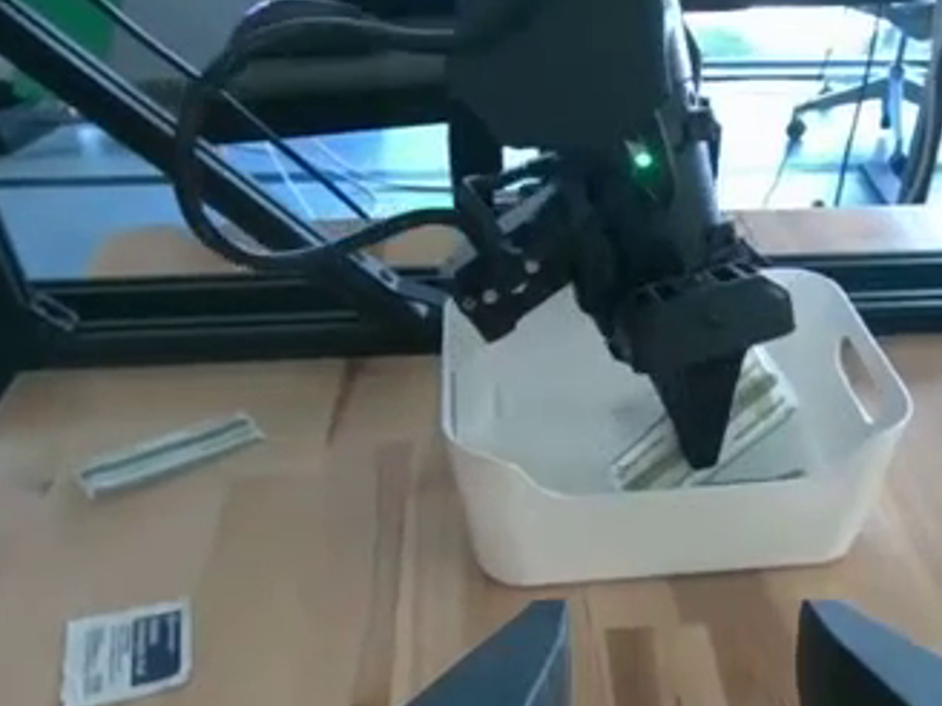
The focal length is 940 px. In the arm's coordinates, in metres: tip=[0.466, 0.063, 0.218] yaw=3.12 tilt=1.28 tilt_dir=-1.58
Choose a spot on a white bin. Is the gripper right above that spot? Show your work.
White bin: at (538, 518)
Spot straight below the gripper: below the image
Gap right in the image ≈ -0.045 m
Gap up in the image ≈ 0.217 m
Image right, in the arm's axes = (cos(yaw), sin(yaw)) = (cos(3.12), sin(3.12)) = (-1.000, 0.022)
Image up, in the arm's axes = (-sin(yaw), cos(yaw)) = (-0.022, -1.000)
Move = gap right · image right + gap up · image up = -0.045 · (-1.000, 0.022) + 0.217 · (-0.022, -1.000) = (0.040, -0.218) m
Goal = tip + move = (0.466, 0.063) + (0.040, -0.218) = (0.506, -0.155) m
Length of the move = √(0.040² + (-0.218)²) = 0.222 m
Lined up (within 0.02 m)? 0.222 ≥ 0.02, so no
